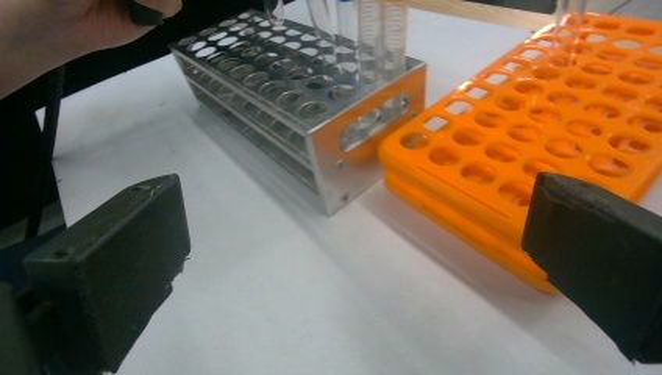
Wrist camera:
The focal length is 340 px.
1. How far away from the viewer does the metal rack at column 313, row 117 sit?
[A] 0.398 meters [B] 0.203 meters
[B]
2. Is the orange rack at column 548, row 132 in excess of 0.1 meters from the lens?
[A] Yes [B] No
[A]
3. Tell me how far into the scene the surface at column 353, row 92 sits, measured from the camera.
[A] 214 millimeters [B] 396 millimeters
[A]
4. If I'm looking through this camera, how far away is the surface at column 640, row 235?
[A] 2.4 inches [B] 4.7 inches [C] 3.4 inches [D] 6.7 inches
[A]
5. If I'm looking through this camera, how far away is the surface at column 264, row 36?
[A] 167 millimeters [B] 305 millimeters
[B]
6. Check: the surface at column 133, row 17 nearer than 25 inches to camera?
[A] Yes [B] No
[A]
